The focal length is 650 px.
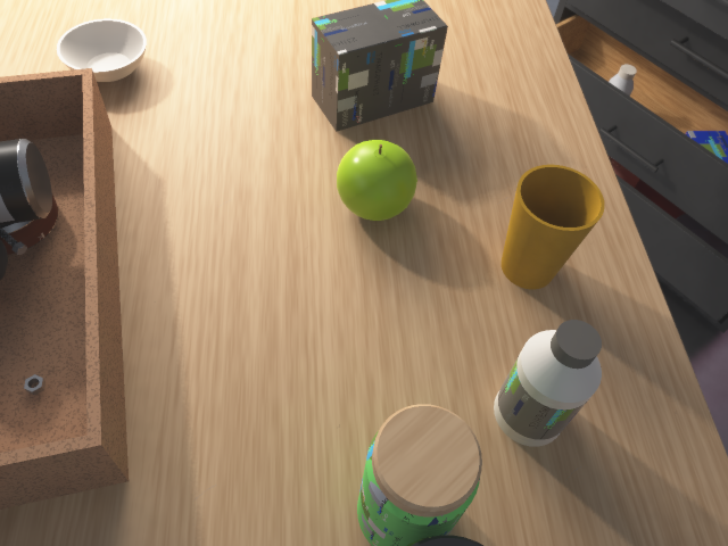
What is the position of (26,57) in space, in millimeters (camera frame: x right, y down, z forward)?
(-383, -245, 732)

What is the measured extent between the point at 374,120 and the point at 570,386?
39.0 centimetres

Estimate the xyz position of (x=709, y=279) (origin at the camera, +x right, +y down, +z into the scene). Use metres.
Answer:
(0.639, 0.012, 1.194)

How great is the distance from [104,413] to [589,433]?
1.199ft

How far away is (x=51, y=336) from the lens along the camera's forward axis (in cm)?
53.1

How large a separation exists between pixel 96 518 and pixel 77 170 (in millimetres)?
342

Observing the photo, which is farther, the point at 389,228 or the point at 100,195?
the point at 389,228

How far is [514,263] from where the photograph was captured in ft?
1.877

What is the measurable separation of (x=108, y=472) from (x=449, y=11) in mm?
681

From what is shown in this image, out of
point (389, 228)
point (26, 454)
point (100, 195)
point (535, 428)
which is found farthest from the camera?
point (389, 228)

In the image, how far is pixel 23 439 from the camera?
0.480 metres

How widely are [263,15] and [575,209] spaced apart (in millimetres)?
477

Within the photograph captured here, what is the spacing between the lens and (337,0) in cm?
83.6

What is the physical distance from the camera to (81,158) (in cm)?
64.5

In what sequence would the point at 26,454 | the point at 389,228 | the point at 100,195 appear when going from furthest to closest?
1. the point at 389,228
2. the point at 100,195
3. the point at 26,454

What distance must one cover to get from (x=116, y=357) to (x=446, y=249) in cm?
30.6

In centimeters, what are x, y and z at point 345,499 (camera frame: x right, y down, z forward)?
(-1.4, 16.7, 47.3)

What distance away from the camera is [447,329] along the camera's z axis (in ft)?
1.846

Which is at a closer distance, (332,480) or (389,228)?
(332,480)

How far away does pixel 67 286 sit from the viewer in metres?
0.559

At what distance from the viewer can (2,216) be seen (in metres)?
0.513

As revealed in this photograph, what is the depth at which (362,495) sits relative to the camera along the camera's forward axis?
0.419 metres

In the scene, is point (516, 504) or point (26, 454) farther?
point (516, 504)
